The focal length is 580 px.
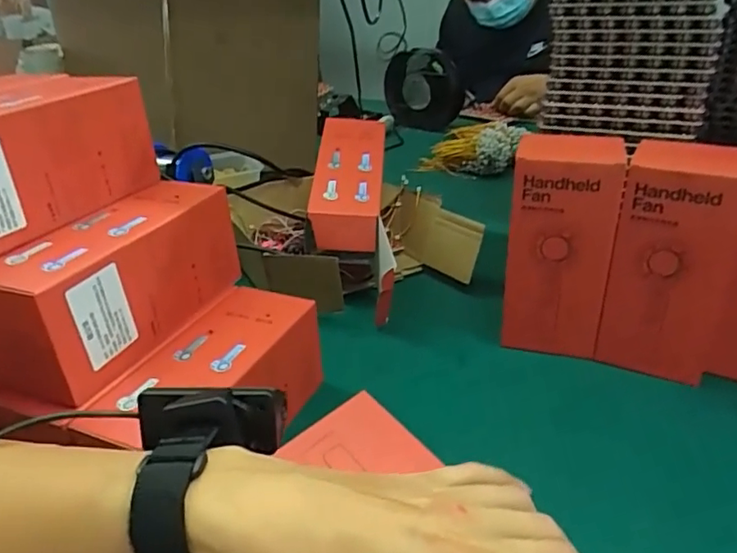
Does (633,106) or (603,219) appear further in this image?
(633,106)

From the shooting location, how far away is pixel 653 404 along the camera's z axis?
473mm

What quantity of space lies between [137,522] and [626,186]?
0.389m

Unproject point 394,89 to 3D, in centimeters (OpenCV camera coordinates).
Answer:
(5.6, -40.9, 127.0)

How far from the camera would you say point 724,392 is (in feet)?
1.531

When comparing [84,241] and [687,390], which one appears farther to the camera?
[687,390]

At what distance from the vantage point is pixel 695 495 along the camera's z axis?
1.383 ft

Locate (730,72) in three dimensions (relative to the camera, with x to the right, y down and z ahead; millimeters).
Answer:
(382, -216, 613)

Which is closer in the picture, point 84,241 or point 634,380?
point 84,241

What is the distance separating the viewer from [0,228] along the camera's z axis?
375 millimetres

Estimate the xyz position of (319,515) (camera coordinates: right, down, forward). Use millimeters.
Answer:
(-19, 94, 229)

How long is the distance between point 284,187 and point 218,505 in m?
0.564

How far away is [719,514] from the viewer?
40.8cm

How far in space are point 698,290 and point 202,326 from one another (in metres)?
0.385

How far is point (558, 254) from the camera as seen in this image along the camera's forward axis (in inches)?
19.01

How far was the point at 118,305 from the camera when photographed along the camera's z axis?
0.392 metres

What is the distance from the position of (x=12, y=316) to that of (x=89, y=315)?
43 mm

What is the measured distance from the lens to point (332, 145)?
2.244ft

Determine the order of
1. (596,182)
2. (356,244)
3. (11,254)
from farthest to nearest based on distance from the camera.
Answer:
(356,244)
(596,182)
(11,254)

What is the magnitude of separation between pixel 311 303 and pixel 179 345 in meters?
0.107

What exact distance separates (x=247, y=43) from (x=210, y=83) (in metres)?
0.233

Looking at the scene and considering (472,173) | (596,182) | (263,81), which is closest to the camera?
(596,182)

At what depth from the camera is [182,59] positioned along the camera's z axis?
1442 millimetres
